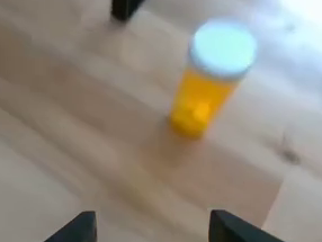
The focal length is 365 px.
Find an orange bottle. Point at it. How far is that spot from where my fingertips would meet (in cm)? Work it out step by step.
Where the fingertips would meet: at (159, 224), depth ≈ 10.9 cm
Orange bottle: at (210, 78), depth ≈ 14.5 cm
Forward = object depth - fingertip depth = 14.5 - 10.9 = 3.6 cm
Right of the fingertips ≈ 2.4 cm
Down from the fingertips ≈ -5.2 cm
Straight-line distance = sqrt(forward^2 + right^2 + down^2) = sqrt(3.6^2 + 2.4^2 + (-5.2)^2) = 6.8 cm
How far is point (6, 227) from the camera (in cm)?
17.5
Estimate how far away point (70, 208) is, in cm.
18.2
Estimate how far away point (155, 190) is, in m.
0.19
